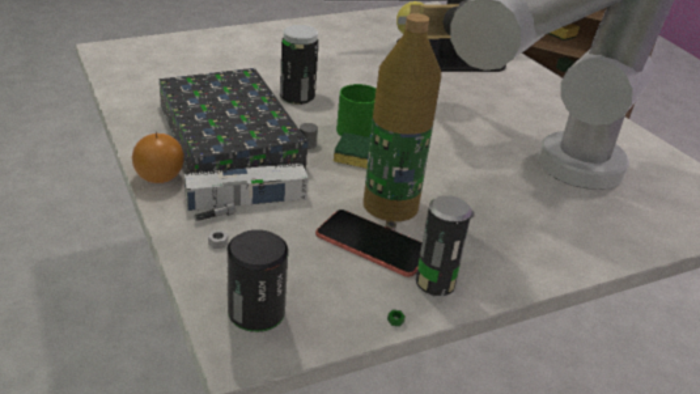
[INFO] sensor-to-jar at (298, 64) distance: 52.6 in
[INFO] the can at (442, 245) depth estimate: 36.3 in
[INFO] depth of pixel (554, 106): 57.9 in
[INFO] which nearer pixel (359, 165) or pixel (192, 190): Pixel (192, 190)
[INFO] the box at (246, 186) depth value: 42.7 in
[INFO] farther from viewpoint pixel (607, 274) vs pixel (182, 388): Pixel (182, 388)
[INFO] viewer distance to pixel (245, 156): 44.6 in
